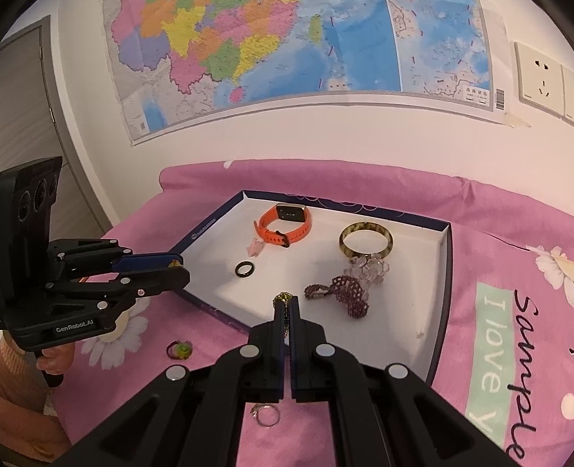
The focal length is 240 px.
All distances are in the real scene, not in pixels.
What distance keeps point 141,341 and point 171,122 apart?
0.509 meters

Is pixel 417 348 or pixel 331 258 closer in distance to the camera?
pixel 417 348

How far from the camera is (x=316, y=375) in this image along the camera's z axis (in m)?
0.067

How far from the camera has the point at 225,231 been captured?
329mm

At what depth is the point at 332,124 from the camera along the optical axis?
0.329 metres

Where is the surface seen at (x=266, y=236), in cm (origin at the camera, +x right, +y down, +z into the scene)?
(-2.5, 0.3, 28.2)

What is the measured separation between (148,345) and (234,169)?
35.9 centimetres

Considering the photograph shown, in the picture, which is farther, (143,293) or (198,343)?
(198,343)

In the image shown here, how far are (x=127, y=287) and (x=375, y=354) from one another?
187mm

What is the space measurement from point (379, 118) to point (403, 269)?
21.4 centimetres

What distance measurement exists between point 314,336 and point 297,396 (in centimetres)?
2.8

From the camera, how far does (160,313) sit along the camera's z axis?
22.9cm

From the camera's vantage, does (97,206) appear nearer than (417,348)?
No

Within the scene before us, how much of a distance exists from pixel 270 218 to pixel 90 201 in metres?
1.379

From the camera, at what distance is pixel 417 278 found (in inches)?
8.06

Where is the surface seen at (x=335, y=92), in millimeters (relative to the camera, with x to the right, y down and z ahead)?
(71, -209, 294)

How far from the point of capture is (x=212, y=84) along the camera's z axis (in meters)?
0.374

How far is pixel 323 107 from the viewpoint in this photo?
0.319 metres

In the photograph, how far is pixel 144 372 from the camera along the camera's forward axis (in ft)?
0.552

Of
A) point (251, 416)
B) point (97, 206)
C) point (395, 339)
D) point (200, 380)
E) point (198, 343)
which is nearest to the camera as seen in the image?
point (200, 380)

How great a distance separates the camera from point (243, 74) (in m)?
0.337

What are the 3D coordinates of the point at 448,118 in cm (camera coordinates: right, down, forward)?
(21.7, -16.0, 23.1)

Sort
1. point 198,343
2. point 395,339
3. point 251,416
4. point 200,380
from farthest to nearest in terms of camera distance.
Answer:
1. point 198,343
2. point 395,339
3. point 251,416
4. point 200,380
